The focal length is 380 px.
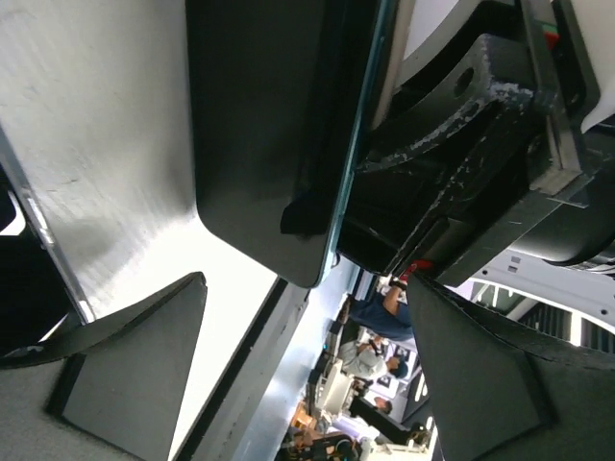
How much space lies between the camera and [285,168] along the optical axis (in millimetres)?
134

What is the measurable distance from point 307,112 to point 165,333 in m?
0.078

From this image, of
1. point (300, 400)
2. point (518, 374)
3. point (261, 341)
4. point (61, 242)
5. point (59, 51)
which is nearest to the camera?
point (518, 374)

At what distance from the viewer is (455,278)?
0.477ft

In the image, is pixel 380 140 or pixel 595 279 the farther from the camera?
pixel 595 279

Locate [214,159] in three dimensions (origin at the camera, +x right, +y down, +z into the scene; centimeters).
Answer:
(-3.8, -3.1, 15.2)

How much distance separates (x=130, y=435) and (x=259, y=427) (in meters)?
0.475

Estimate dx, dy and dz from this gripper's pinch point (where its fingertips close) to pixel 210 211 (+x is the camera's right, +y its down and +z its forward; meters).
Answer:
(-0.043, -0.028, 0.021)

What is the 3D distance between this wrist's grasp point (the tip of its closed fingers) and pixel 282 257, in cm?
1.5

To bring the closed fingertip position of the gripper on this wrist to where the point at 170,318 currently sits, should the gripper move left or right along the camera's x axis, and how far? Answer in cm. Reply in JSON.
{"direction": "left", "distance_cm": 3.9}

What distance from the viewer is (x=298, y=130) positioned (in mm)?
123

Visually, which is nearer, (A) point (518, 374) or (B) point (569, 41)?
(A) point (518, 374)

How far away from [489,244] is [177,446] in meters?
0.251

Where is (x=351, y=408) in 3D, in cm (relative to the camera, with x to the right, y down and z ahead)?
(11.7, 48.8, 106.3)

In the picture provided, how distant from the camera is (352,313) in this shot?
122.34 inches

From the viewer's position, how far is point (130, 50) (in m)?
0.108

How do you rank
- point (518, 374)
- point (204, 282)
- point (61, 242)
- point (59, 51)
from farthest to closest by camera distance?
point (204, 282), point (61, 242), point (59, 51), point (518, 374)

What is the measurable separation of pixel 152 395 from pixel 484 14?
0.465 feet

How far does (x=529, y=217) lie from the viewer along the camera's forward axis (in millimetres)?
105

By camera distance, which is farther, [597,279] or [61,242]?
[597,279]

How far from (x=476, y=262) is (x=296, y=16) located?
0.324ft

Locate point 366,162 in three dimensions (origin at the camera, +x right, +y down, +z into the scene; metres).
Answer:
(0.019, -0.024, 0.125)

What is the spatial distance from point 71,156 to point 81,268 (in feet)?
0.124

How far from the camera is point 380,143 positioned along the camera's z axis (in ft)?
0.403

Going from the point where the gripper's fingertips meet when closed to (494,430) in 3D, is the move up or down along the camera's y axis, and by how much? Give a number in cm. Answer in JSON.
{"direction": "down", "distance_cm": 2.4}

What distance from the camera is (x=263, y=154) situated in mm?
136

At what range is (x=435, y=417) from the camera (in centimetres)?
11.5
